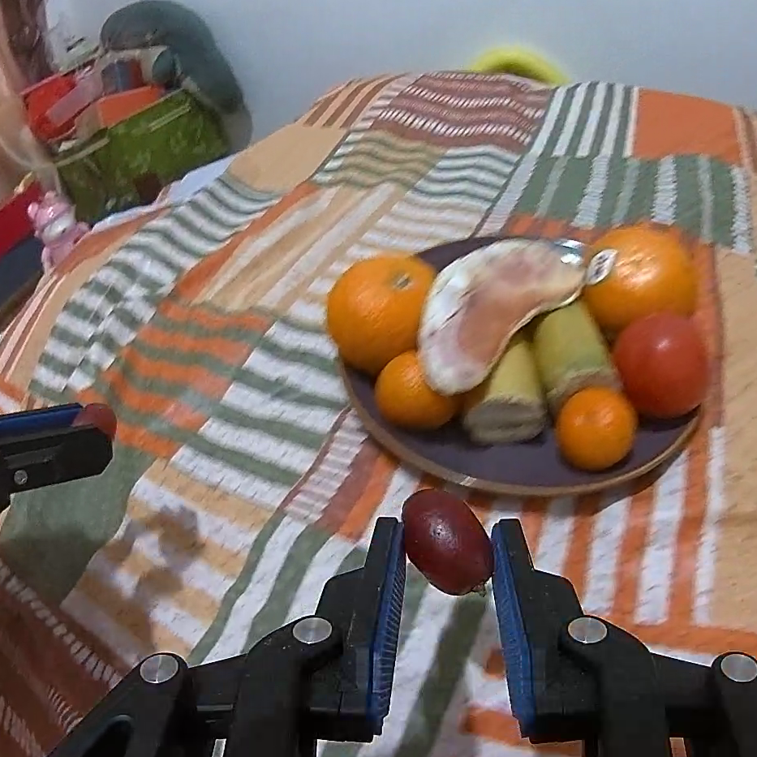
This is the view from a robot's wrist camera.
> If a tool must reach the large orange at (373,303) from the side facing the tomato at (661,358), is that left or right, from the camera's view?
right
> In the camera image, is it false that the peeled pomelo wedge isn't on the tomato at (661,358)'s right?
no
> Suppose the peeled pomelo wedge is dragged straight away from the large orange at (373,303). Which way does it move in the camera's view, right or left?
right
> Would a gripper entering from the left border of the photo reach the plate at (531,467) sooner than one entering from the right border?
no
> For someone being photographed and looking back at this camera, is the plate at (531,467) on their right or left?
left
